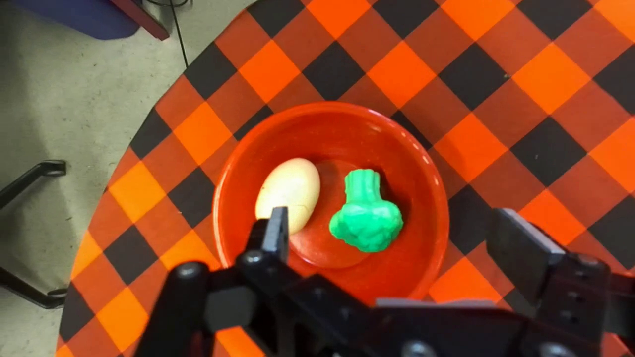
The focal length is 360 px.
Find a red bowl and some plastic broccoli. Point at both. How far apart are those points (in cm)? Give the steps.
Red bowl: pixel (334, 133), depth ≈ 27.3 cm
Plastic broccoli: pixel (367, 223), depth ≈ 24.4 cm
Gap across the image ≈ 6.8 cm
Depth gap = 27.3 - 24.4 = 2.9 cm
Distance = √(gap across the image² + depth gap²) = √(6.8² + 2.9²) = 7.4 cm
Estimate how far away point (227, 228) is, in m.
0.268
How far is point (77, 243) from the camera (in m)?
1.122
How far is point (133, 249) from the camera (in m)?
0.329
